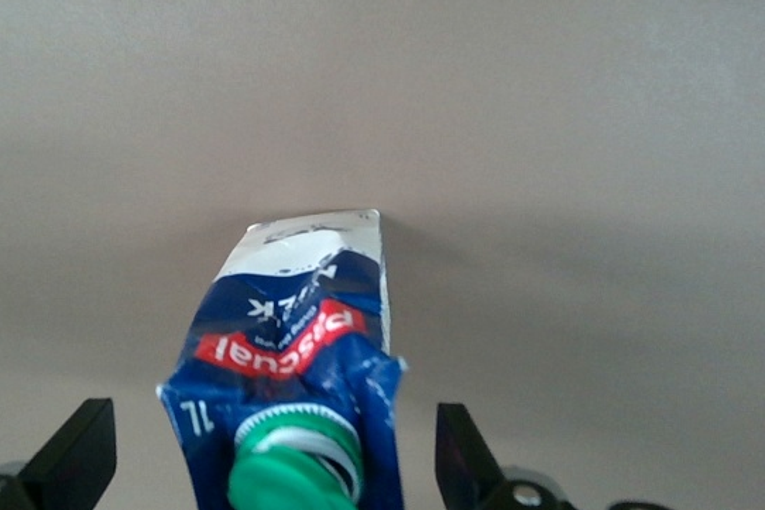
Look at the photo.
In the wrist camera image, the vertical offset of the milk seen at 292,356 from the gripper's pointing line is 25 millimeters up.
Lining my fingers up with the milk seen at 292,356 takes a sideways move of 4 millimeters right.
